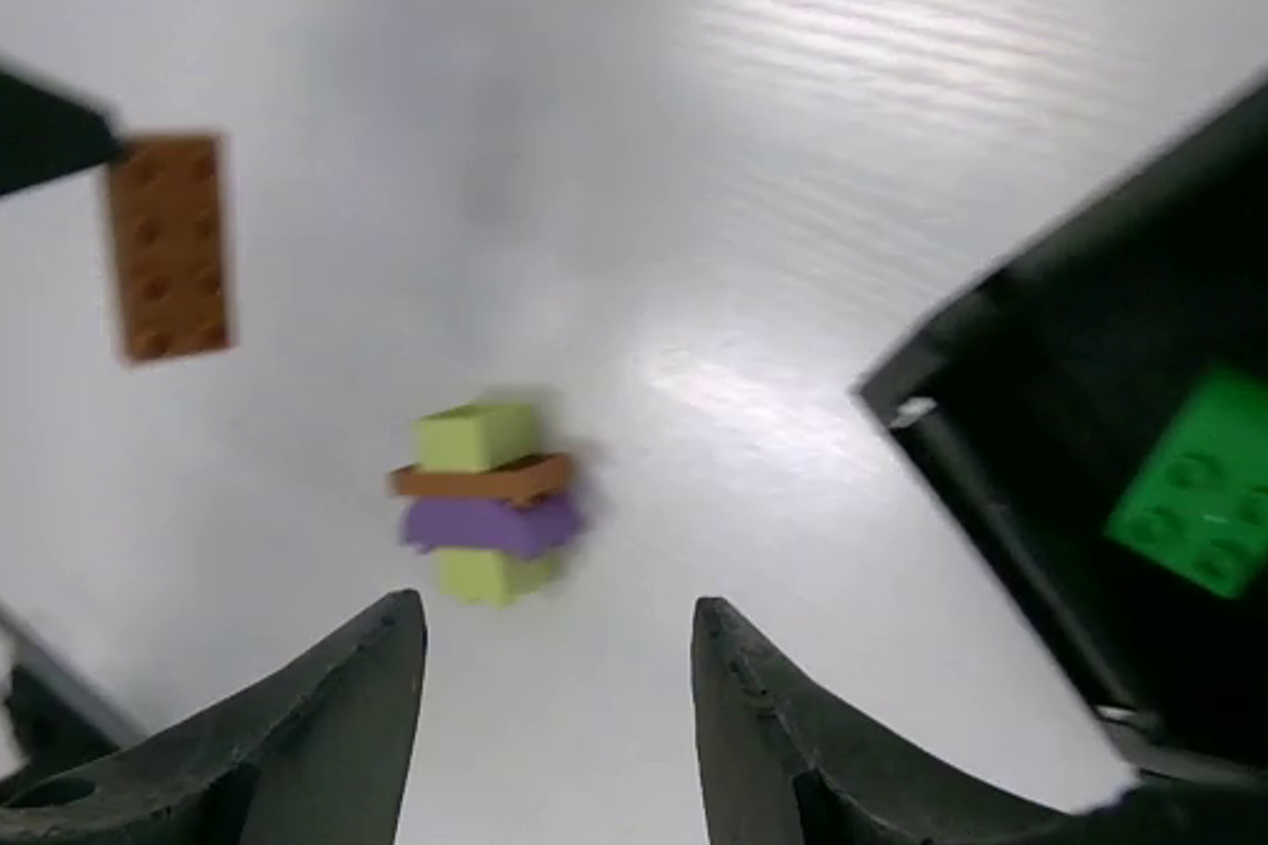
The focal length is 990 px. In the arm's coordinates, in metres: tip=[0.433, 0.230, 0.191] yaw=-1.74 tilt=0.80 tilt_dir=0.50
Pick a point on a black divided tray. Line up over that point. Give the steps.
Black divided tray: at (1021, 373)
Where the gripper would land: (887, 420)
Offset right in the picture ≈ 0.035 m
Offset up in the picture ≈ 0.017 m
Picture right, in the arm's axes = (cos(yaw), sin(yaw)) = (cos(-1.74), sin(-1.74)) = (-0.168, -0.986)
Picture up, in the arm's axes = (-sin(yaw), cos(yaw)) = (0.986, -0.168)
Move = offset right × picture right + offset up × picture up = 0.035 × (-0.168, -0.986) + 0.017 × (0.986, -0.168) = (0.011, -0.037) m
Target = tip + move = (0.433, 0.230) + (0.011, -0.037) = (0.444, 0.193) m
Length of the move = √(0.011² + (-0.037)²) = 0.039 m
Lined up to begin with (within 0.02 m)? 0.039 ≥ 0.02, so no
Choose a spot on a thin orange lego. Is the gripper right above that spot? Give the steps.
Thin orange lego: at (173, 246)
Where the gripper would land: (887, 420)
Offset right in the picture ≈ -0.164 m
Offset up in the picture ≈ 0.050 m
Picture right, in the arm's axes = (cos(yaw), sin(yaw)) = (cos(-1.74), sin(-1.74)) = (-0.168, -0.986)
Picture up, in the arm's axes = (-sin(yaw), cos(yaw)) = (0.986, -0.168)
Move = offset right × picture right + offset up × picture up = -0.164 × (-0.168, -0.986) + 0.050 × (0.986, -0.168) = (0.077, 0.153) m
Target = tip + move = (0.433, 0.230) + (0.077, 0.153) = (0.510, 0.383) m
Length of the move = √(0.077² + 0.153²) = 0.171 m
Lined up (within 0.02 m)? 0.171 ≥ 0.02, so no
